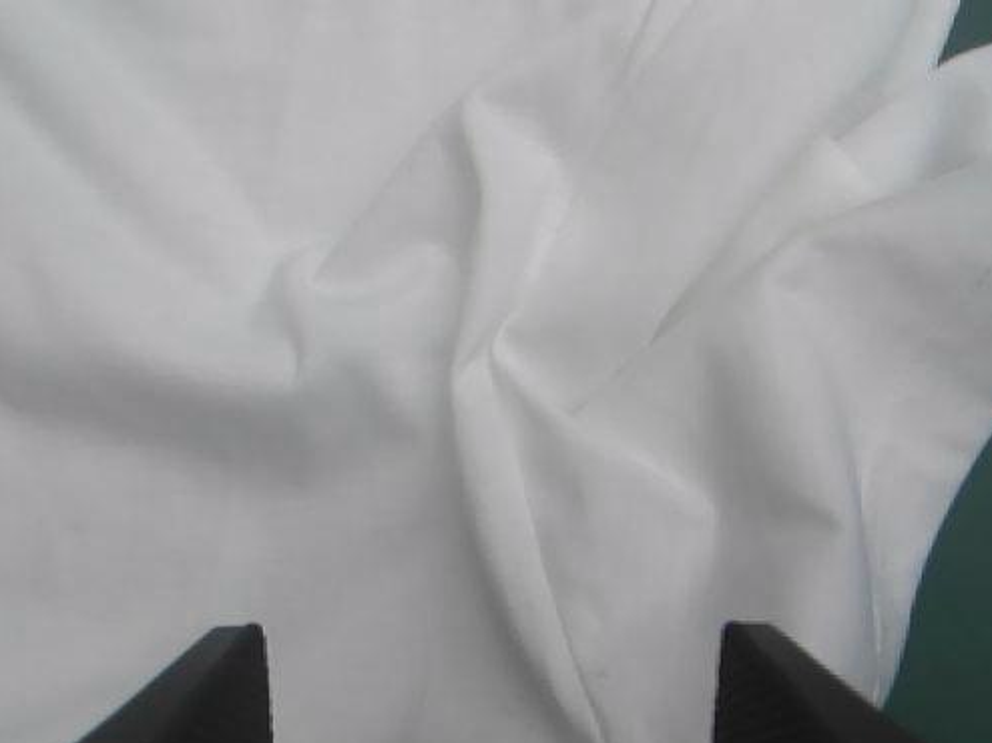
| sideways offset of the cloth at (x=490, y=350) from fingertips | right by 0.2 centimeters |
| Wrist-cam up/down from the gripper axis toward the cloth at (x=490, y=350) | up |
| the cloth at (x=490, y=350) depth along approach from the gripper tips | 10.6 centimeters |
